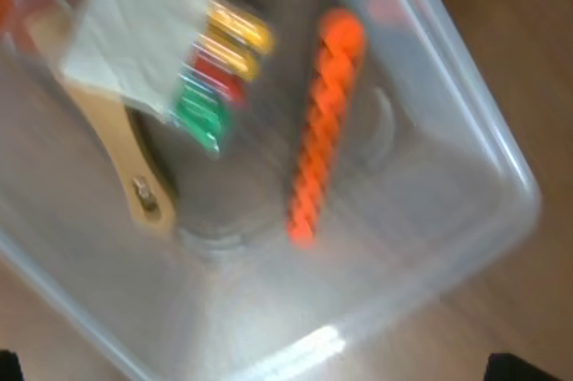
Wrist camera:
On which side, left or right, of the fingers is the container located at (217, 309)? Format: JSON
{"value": "left"}
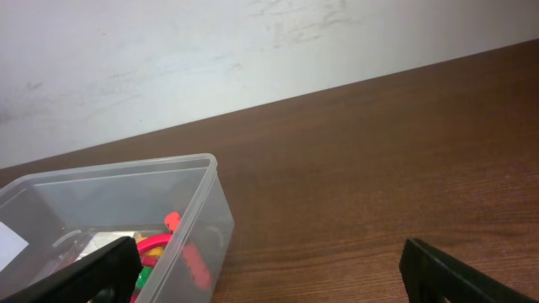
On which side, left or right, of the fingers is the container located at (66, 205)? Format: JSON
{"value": "left"}
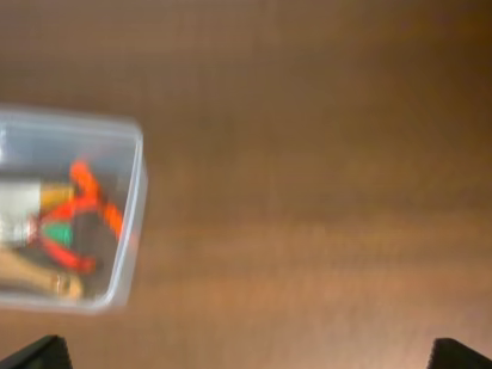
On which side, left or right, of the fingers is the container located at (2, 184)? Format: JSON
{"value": "left"}
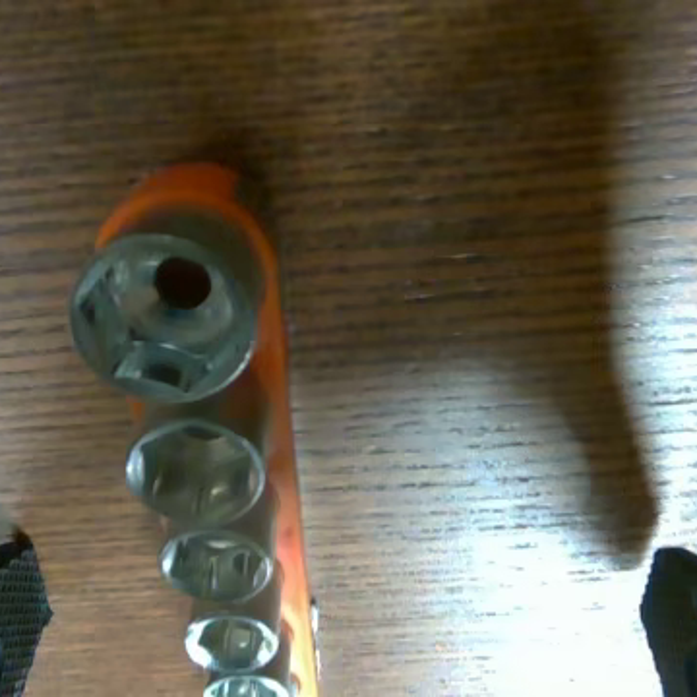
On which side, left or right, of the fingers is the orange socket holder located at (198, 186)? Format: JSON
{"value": "left"}
